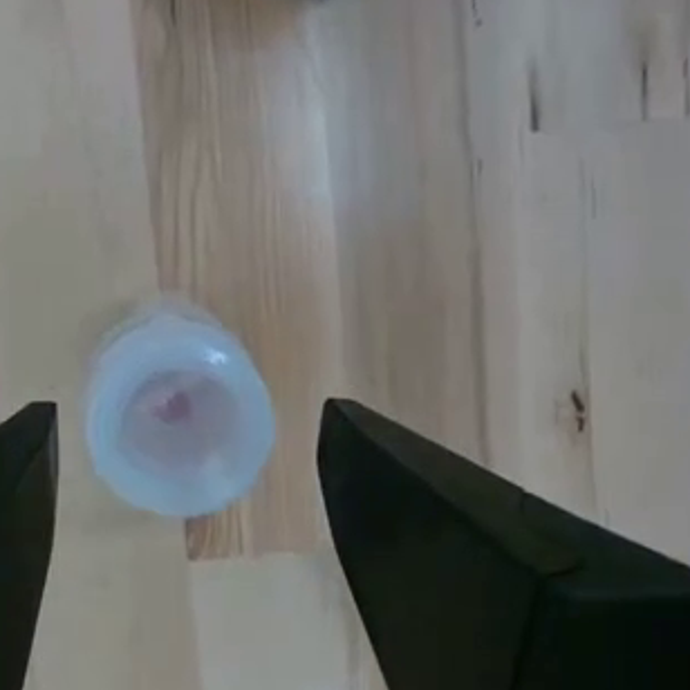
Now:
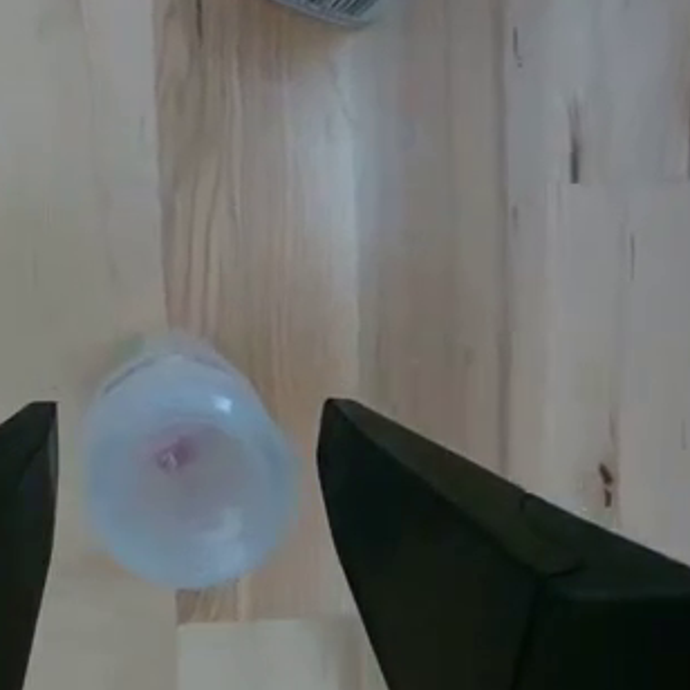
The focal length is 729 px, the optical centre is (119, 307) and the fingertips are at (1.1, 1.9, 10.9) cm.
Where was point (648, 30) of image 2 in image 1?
out of view
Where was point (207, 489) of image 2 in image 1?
[203, 433]
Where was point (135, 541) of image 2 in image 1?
[136, 479]
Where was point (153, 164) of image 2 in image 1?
[138, 140]
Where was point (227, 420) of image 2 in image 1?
[218, 371]
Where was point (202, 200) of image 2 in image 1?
[186, 170]
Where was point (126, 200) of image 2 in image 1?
[115, 175]
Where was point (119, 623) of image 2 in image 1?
[133, 564]
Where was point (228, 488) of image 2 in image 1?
[223, 430]
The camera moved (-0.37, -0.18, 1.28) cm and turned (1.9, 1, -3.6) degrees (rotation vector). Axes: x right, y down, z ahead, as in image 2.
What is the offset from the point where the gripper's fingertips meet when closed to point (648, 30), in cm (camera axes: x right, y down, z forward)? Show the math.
Match in image 1: out of view, so can't triangulate
Depth by eye ≈ 15.8 cm
Right of the camera ≈ 11.6 cm
Down from the camera ≈ -6.1 cm
From the fingertips = (right, down, depth) − fingertips = (11.6, -6.1, 15.8) − (1.1, 1.9, 10.9) = (10.5, -8.0, 4.9) cm
Between the fingers? no
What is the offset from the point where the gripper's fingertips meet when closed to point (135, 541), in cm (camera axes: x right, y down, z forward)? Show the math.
Match in image 1: (136, 479)
Lens distortion: small
Without the rotation = (136, 479) rotated by (-1.9, -1, 3.6) degrees = (112, 505)
Disparity in y = 505 − 541 = -36 px
Pixels from centre = 505 − 307 = 198 px
Depth = (focal length × move down − pixels from centre × move ahead) / disparity = (729 × (-0.18) − 198 × 1.28) / (-36) = (-131.22 − 253.44) / (-36) = -384.66 / (-36) = 10.7 cm
Right of the camera = (x − centre x) × depth / focal length = (135 − 119) × 10.7 / 729 = 0.2 cm
Down from the camera = (y − centre y) × depth / focal length = (541 − 307) × 10.7 / 729 = 3.4 cm
From the fingertips = (right, down, depth) − fingertips = (0.2, 3.4, 10.7) − (1.1, 1.9, 10.9) = (-0.9, 1.5, -0.2) cm
Between the fingers? maybe
